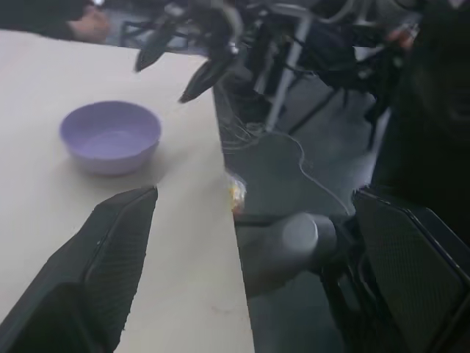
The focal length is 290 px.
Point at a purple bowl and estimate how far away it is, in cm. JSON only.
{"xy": [110, 136], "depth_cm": 42.7}
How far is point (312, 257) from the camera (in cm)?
47.7
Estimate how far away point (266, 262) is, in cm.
51.5
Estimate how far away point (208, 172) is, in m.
0.447
